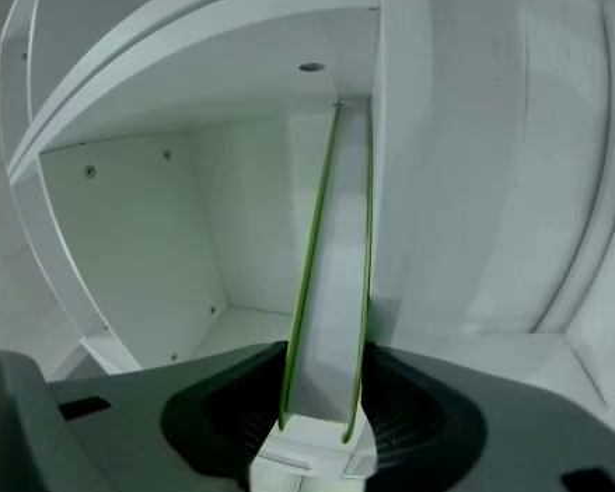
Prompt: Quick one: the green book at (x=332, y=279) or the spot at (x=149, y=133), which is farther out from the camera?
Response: My answer is the spot at (x=149, y=133).

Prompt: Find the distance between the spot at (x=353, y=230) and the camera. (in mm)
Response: Roughly 110 millimeters.

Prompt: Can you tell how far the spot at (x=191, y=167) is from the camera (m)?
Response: 0.344 meters, roughly.

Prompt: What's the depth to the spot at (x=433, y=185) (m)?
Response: Roughly 0.272 meters from the viewpoint.

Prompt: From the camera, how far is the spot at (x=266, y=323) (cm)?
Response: About 44.6 centimeters.

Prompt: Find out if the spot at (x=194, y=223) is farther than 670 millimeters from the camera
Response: No.

